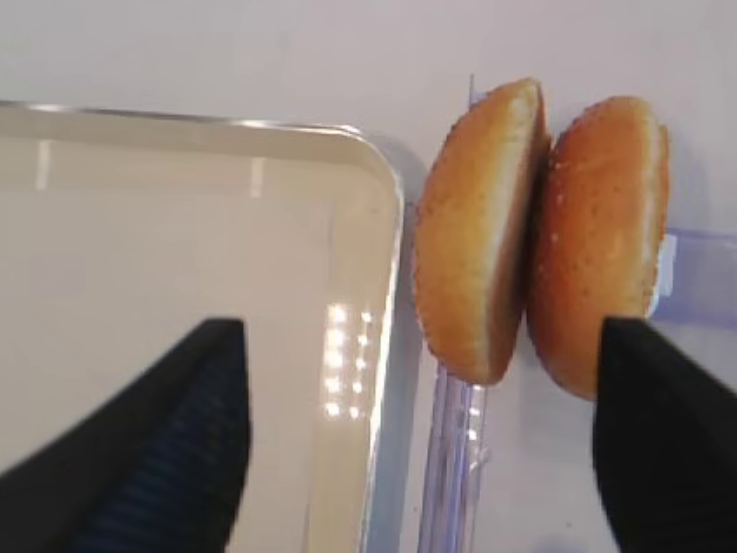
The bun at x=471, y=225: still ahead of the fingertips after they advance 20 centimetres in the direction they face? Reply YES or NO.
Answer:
NO.
